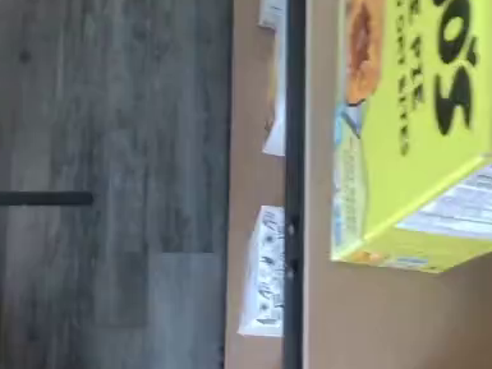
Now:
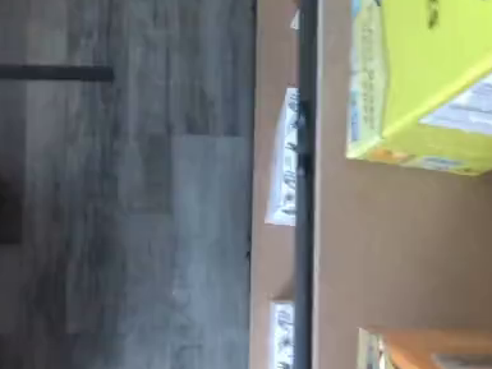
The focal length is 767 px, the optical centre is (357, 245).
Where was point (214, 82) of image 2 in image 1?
[188, 203]
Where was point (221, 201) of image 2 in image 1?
[195, 315]
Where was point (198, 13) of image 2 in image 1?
[174, 141]
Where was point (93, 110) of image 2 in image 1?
[72, 232]
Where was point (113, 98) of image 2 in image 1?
[92, 221]
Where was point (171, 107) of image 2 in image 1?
[148, 228]
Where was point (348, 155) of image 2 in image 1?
[332, 257]
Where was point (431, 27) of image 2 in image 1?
[403, 155]
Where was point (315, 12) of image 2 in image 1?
[302, 142]
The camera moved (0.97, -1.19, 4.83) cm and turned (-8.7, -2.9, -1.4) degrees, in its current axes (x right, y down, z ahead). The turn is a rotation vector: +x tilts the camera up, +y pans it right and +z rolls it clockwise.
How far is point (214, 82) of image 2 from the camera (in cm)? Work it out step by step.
Same point in image 1: (188, 203)
Lens distortion: small
With the camera's turn undone = (188, 203) rotated by (8.7, 2.9, 1.4) degrees = (228, 82)
Disparity in x = 228 - 214 = 14 px
Pixels from centre = 228 - 357 = -129 px
Depth = (focal length * move right - pixels from centre * move ahead) / disparity = (767 * 0.97 - (-129) * 4.83) / 14 = (743.99 - (-623.07)) / 14 = 1367.06 / 14 = 97.6 cm
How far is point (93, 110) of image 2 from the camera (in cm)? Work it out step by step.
Same point in image 1: (72, 232)
Lens distortion: small
With the camera's turn undone = (72, 232) rotated by (8.7, 2.9, 1.4) degrees = (113, 109)
Disparity in x = 113 - 93 = 20 px
Pixels from centre = 113 - 357 = -244 px
Depth = (focal length * move right - pixels from centre * move ahead) / disparity = (767 * 0.97 - (-244) * 4.83) / 20 = (743.99 - (-1178.52)) / 20 = 1922.51 / 20 = 96.1 cm
